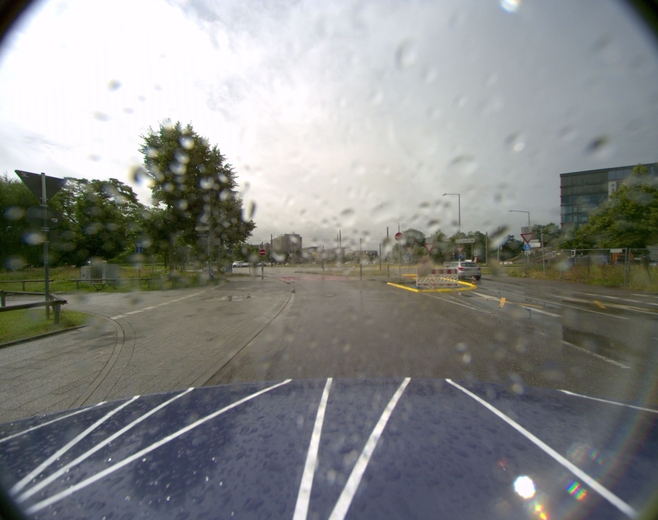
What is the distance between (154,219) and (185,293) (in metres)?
6.14

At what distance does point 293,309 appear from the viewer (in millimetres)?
8111

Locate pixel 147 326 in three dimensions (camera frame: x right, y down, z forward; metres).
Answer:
(-4.79, 1.66, 6.04)

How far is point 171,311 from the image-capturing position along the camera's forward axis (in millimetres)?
7722

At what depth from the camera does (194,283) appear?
53.6 ft

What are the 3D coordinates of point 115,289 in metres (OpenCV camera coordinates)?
(-13.10, 1.62, 14.12)

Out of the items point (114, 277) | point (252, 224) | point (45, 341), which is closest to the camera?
point (45, 341)

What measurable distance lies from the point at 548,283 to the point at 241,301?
17.6 meters

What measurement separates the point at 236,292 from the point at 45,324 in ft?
24.2

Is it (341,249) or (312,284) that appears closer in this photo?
(312,284)

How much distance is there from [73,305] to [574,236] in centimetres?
9390

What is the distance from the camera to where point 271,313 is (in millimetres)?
7578

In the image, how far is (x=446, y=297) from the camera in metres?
10.0

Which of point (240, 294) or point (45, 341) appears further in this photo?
point (240, 294)

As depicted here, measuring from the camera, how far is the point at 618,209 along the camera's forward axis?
32597mm

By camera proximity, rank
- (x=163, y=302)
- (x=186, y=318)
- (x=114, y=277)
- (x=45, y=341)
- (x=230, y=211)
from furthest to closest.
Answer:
(x=230, y=211) → (x=114, y=277) → (x=163, y=302) → (x=186, y=318) → (x=45, y=341)

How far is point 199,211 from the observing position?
58.0 ft

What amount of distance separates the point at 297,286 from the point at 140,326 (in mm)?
9844

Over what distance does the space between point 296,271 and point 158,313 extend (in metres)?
24.6

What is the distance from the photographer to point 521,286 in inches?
551

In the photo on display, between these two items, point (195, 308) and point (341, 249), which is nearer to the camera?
point (195, 308)

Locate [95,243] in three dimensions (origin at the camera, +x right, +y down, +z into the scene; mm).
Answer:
(-26045, -2073, 25660)

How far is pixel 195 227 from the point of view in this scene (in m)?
17.9
